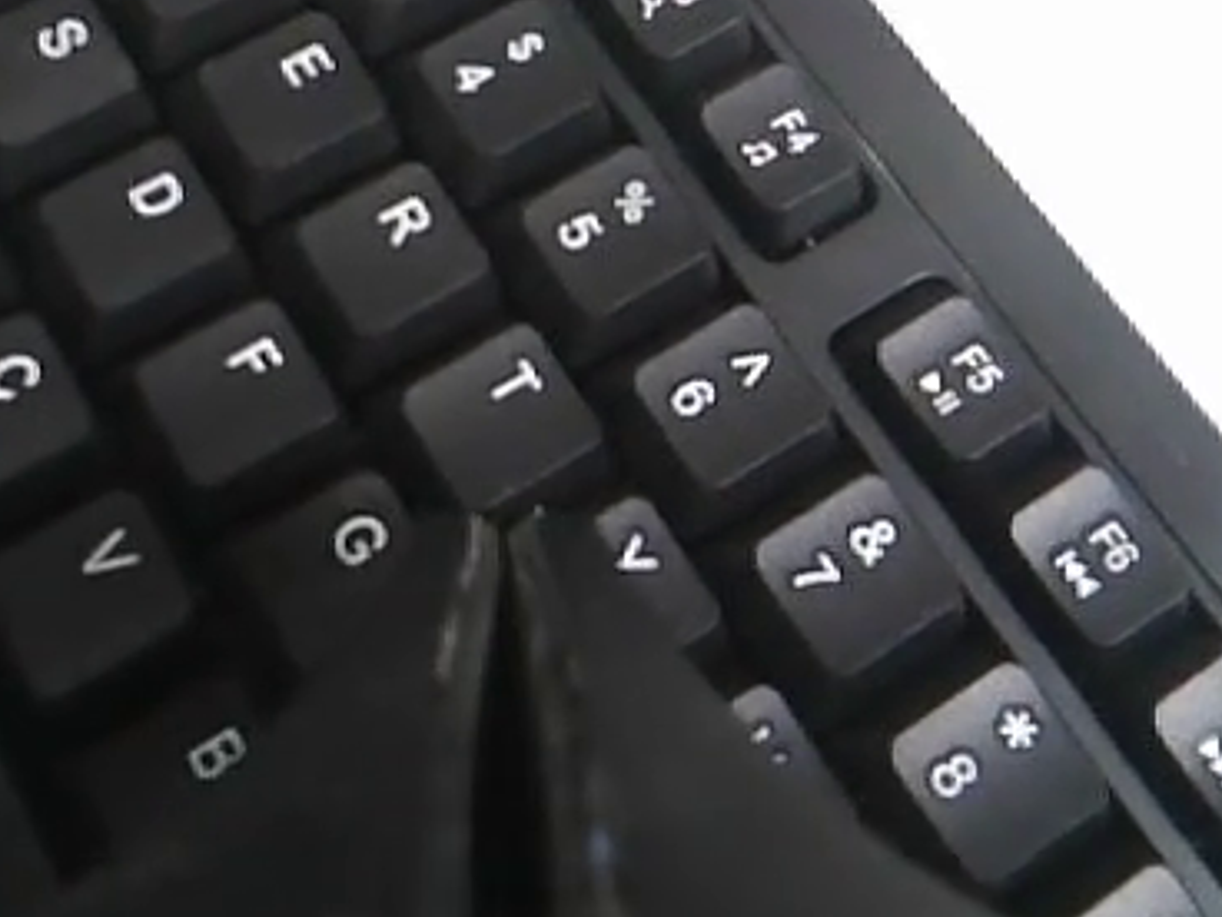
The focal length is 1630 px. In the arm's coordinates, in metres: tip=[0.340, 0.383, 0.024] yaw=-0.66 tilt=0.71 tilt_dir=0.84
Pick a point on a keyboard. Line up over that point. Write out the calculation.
Keyboard: pixel (240, 101)
Where the gripper would land: (478, 739)
Error right in the picture: about -0.023 m
Error up in the picture: about 0.058 m
Picture right, in the arm's axes = (cos(yaw), sin(yaw)) = (cos(-0.66), sin(-0.66)) = (0.790, -0.613)
Picture up, in the arm's axes = (-sin(yaw), cos(yaw)) = (0.613, 0.790)
Move = error right * picture right + error up * picture up = -0.023 * (0.790, -0.613) + 0.058 * (0.613, 0.790) = (0.017, 0.060) m
Target = tip + move = (0.340, 0.383) + (0.017, 0.060) = (0.357, 0.443) m
Length of the move = sqrt(0.017^2 + 0.060^2) = 0.062 m
Lined up already (within 0.02 m)? 0.062 >= 0.02, so no
